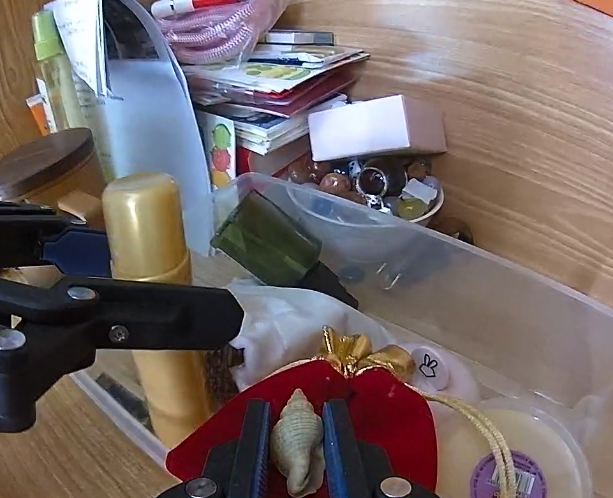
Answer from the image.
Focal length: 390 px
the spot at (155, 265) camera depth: 103 mm
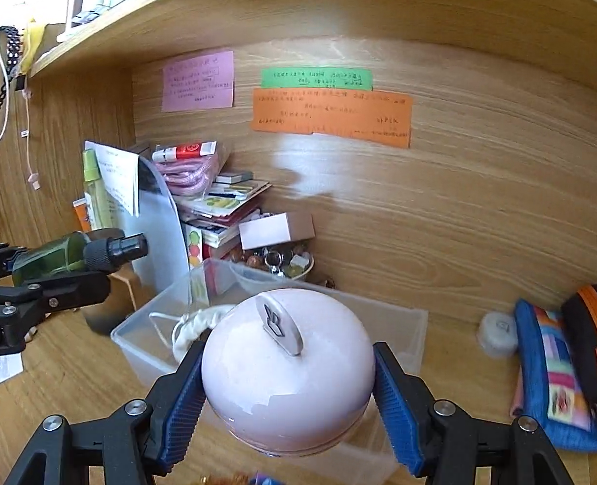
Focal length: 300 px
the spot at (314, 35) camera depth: 304 mm
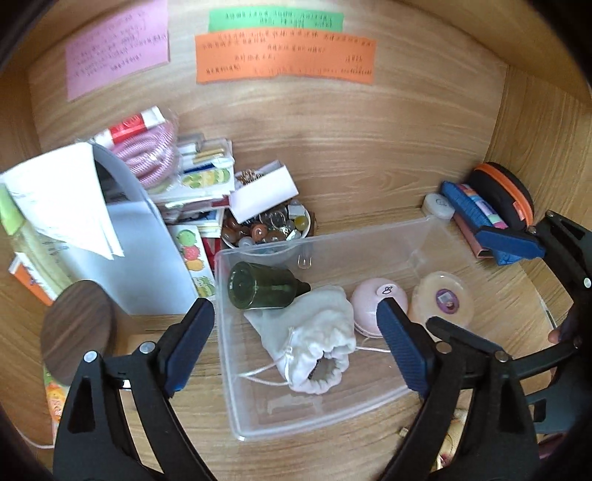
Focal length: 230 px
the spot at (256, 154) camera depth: 265 mm
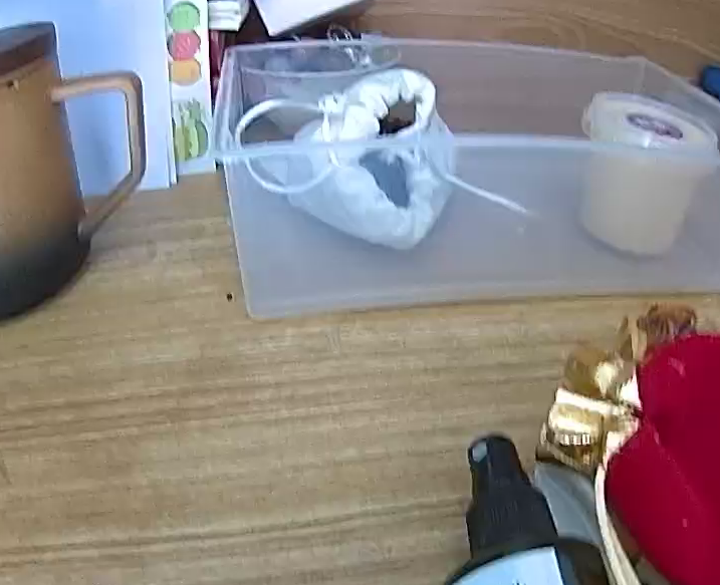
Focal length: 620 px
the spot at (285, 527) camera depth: 164 mm
